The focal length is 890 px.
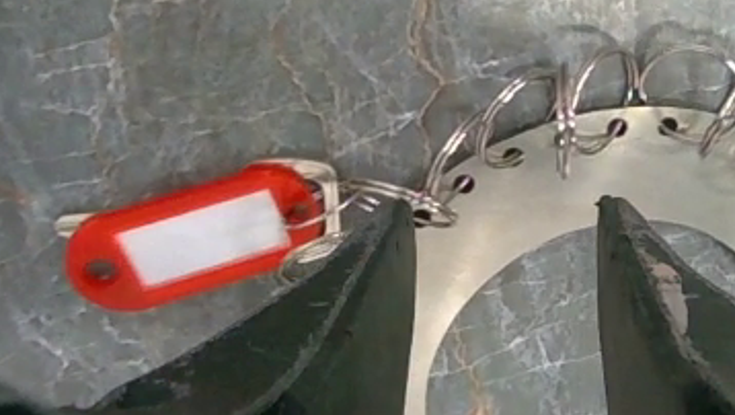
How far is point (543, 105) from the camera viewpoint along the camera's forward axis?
178 mm

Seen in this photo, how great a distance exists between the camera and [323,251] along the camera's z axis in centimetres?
18.6

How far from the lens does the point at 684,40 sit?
173 millimetres

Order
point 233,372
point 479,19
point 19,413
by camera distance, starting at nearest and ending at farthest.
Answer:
point 19,413 → point 233,372 → point 479,19

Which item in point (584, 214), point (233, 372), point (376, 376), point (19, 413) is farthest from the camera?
point (584, 214)

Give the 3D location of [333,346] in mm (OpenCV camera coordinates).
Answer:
(-3, 13, 92)

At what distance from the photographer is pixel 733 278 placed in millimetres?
203

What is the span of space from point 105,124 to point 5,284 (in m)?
0.039

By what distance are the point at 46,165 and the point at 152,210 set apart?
0.067 feet

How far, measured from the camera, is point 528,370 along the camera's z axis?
0.209 metres

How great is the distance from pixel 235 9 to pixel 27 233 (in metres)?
0.059

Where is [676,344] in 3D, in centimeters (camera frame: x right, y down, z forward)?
(3.0, 1.3, 8.5)

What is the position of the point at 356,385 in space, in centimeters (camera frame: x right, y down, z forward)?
(-0.1, 1.8, 9.6)

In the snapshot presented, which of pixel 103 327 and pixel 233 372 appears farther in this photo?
pixel 103 327

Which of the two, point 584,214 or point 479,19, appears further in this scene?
point 584,214

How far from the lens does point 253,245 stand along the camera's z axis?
18.2 centimetres

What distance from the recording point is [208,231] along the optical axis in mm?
179

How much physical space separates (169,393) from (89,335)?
0.117 metres

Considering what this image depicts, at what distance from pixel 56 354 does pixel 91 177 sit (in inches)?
1.58

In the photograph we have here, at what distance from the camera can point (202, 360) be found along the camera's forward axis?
9.1cm

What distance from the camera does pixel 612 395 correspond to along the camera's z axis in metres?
0.125

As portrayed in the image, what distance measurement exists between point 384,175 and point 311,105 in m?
0.021

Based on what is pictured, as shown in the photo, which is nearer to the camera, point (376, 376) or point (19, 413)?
point (19, 413)
